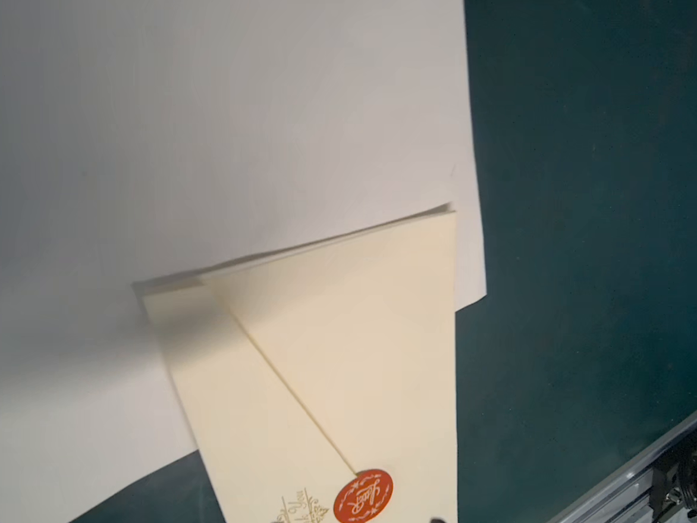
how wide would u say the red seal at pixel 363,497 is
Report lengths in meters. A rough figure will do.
My estimate is 0.03m.

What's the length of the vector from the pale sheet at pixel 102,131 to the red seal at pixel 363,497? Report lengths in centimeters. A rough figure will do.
Around 17cm, point to point.

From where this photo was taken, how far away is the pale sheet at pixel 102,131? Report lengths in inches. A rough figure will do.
Somewhere near 4in.

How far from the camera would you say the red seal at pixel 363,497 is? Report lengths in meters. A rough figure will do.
0.19m from the camera.

